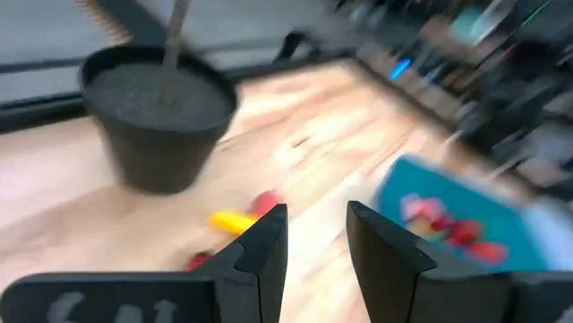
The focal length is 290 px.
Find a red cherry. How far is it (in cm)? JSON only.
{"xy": [490, 252], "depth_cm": 34.3}
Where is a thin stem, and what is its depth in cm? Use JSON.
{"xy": [167, 94], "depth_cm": 23.3}
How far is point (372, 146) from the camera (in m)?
0.488
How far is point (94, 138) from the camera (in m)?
0.292
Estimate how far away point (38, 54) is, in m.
1.497
